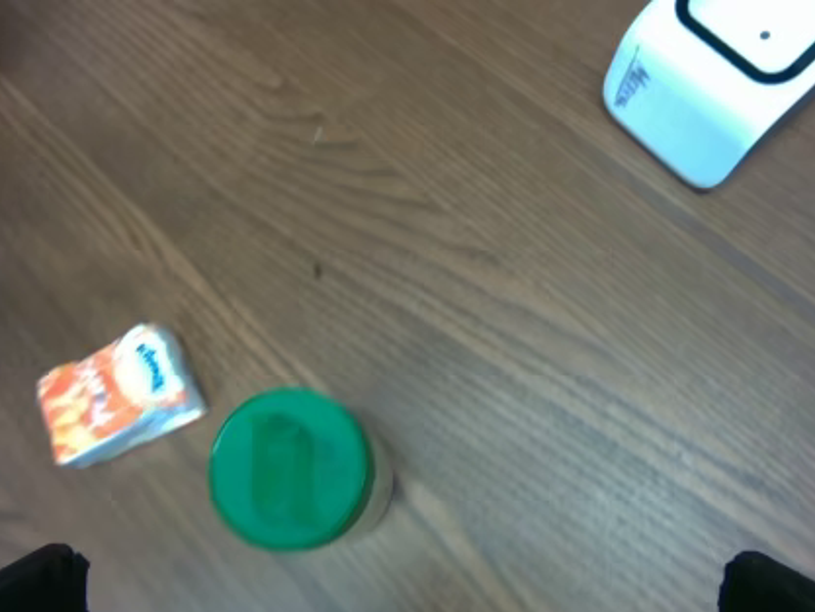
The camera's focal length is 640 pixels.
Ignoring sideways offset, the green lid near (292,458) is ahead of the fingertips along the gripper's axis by 14.1 centimeters.
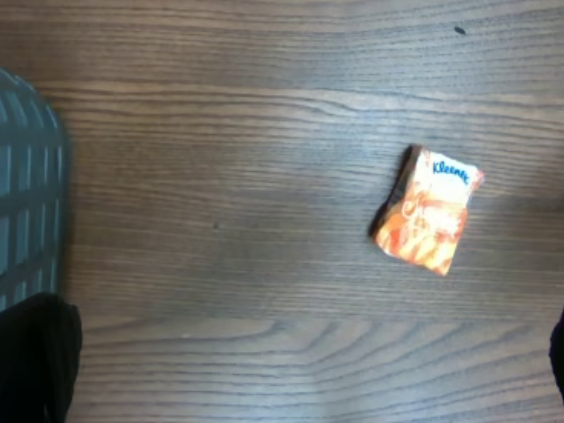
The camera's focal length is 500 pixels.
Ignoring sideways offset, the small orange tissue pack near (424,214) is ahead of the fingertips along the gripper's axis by 20.2 centimeters.
